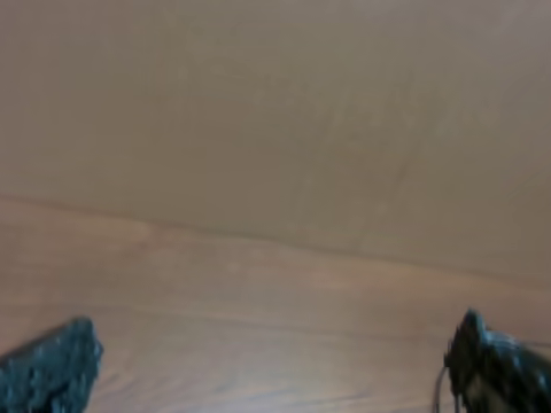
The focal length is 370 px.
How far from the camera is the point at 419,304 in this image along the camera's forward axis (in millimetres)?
666

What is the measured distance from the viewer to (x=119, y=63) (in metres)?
0.465

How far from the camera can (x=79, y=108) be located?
503mm

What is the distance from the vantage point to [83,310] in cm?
50.8

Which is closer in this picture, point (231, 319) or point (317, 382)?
point (317, 382)

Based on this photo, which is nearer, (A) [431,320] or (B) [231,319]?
(B) [231,319]

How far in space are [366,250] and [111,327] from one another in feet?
1.461

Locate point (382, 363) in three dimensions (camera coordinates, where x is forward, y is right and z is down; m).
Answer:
(0.562, 0.163, 0.238)

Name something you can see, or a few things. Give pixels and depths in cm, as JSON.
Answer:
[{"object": "plain wall", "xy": [280, 103], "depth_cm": 50.5}]

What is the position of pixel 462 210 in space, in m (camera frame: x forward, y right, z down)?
(0.638, 0.323, 0.007)

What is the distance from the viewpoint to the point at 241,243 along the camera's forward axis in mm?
667

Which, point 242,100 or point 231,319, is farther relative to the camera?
point 231,319

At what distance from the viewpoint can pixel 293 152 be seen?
55.5 centimetres

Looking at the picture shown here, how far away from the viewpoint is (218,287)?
589 millimetres

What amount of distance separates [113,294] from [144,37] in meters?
0.349

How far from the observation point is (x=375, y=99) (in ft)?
1.649

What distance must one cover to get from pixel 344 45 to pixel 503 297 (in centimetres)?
60.1

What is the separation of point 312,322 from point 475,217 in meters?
0.343
